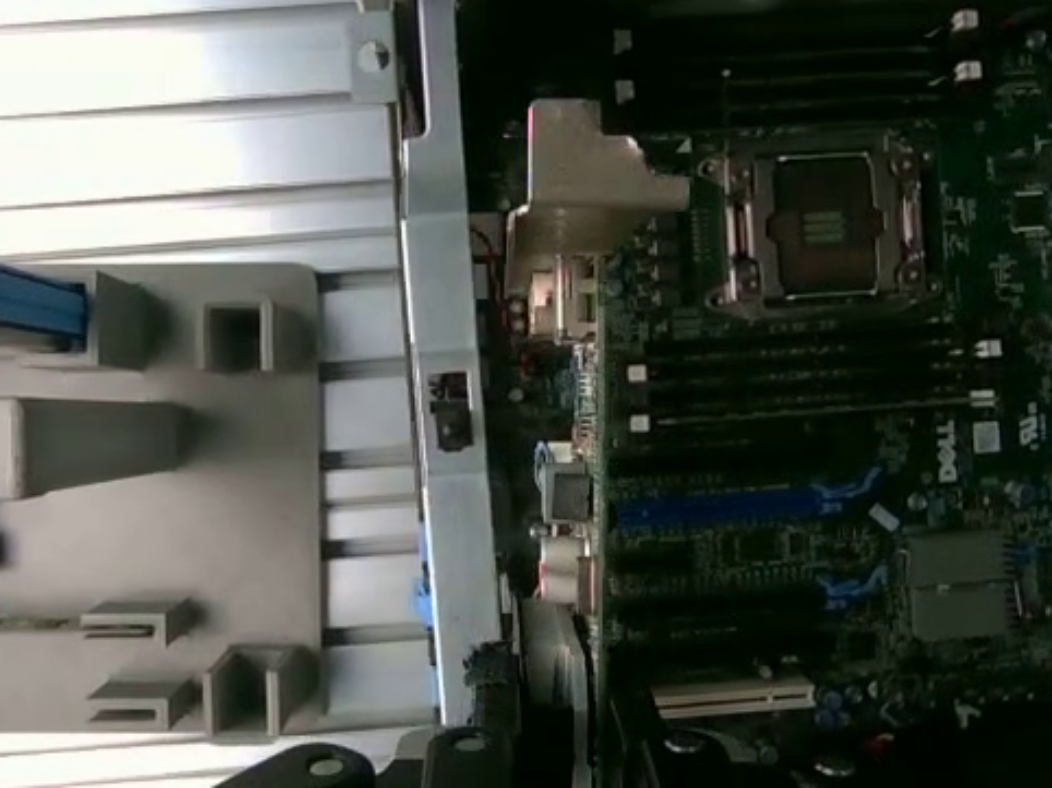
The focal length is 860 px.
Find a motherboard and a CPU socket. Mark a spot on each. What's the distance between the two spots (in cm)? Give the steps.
Motherboard: pixel (867, 376), depth ≈ 36.6 cm
CPU socket: pixel (823, 212), depth ≈ 36.3 cm
Offset in the image plane ≈ 7.2 cm
Depth offset = 36.6 − 36.3 = 0.3 cm
Distance = √(offset in the image plane² + depth offset²) = √(7.2² + 0.3²) = 7.2 cm
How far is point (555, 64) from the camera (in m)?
0.360
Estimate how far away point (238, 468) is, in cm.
37.9
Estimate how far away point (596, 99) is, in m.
0.359
